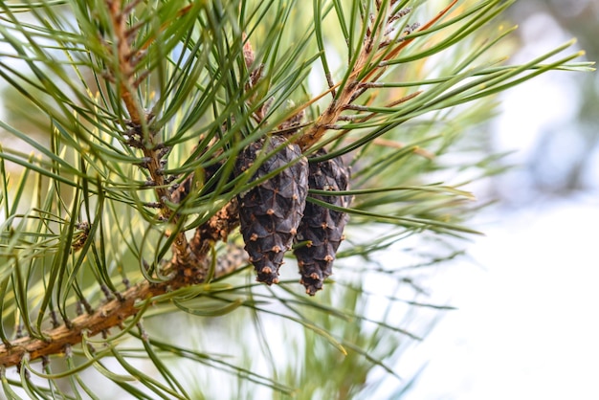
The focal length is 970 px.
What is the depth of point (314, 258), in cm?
33.0
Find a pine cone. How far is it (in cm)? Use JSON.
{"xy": [272, 205], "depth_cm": 30.0}
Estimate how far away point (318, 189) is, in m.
0.315
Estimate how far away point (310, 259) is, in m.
0.330
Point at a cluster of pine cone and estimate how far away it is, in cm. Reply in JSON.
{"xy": [291, 211], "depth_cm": 30.2}
